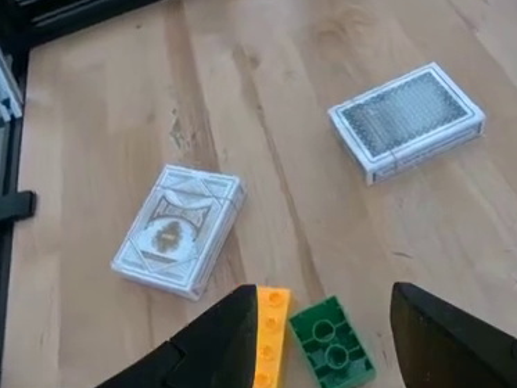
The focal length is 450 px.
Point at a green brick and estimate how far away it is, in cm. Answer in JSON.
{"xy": [330, 344], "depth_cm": 25.1}
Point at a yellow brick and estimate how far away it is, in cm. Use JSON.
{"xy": [272, 338], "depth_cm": 25.8}
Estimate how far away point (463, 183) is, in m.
0.304
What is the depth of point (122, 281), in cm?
32.2
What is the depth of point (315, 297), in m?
0.286
